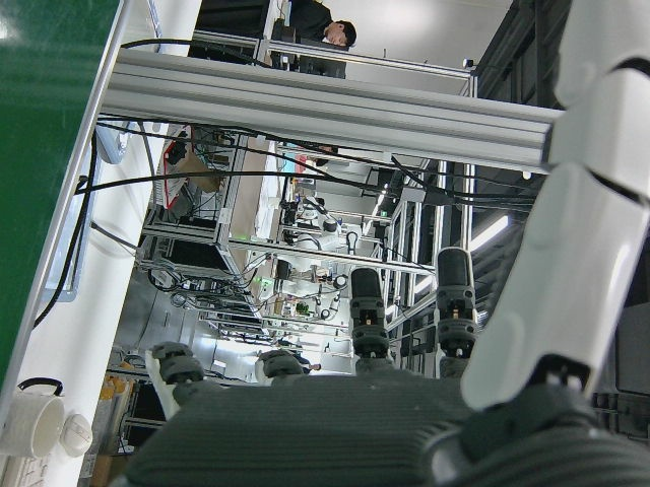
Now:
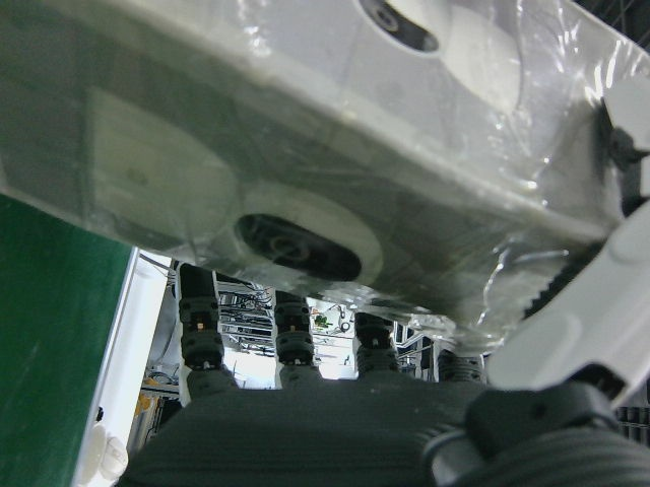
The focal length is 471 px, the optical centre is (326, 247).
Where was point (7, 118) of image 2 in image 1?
out of view
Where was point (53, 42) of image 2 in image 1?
out of view
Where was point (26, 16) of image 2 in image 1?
out of view
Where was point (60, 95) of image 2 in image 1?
out of view
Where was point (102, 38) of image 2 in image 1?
out of view
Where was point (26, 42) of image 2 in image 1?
out of view
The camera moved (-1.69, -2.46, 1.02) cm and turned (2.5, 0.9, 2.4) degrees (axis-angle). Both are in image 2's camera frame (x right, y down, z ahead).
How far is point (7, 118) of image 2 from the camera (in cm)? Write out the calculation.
Same point in image 1: out of view, so can't triangulate
Depth ≈ 12.7 cm
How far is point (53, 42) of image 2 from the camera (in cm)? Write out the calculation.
Same point in image 1: out of view, so can't triangulate
Depth ≈ 10.9 cm
